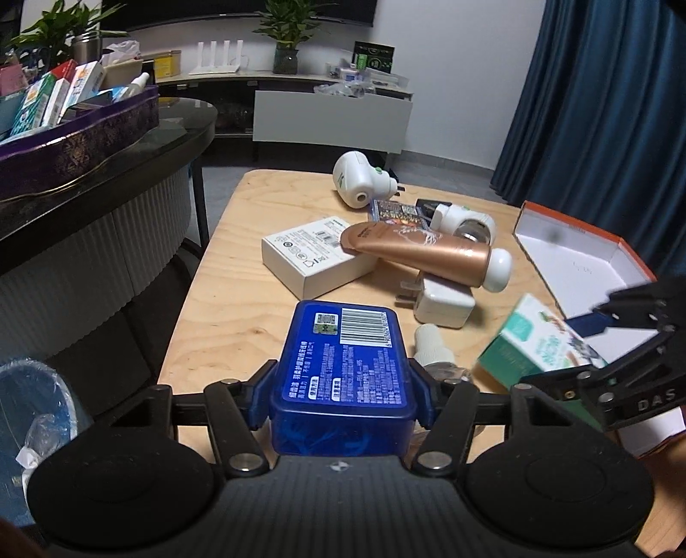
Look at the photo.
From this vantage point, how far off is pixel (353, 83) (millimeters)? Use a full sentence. From where the picture was taken, pixel (353, 83) is about 1085 millimeters away.
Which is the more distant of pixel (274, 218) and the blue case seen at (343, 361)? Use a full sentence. Measured from the camera, the farther of pixel (274, 218) and the blue case seen at (343, 361) is pixel (274, 218).
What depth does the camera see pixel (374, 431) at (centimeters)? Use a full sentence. In this image, the depth of pixel (374, 431) is roughly 11.1 centimeters.
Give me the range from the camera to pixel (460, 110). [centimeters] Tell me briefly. In camera coordinates, pixel (460, 110) has a depth of 152.6 centimeters.
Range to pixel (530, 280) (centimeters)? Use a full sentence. In this image, the depth of pixel (530, 280) is roughly 31.8 centimeters.
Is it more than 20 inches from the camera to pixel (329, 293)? no
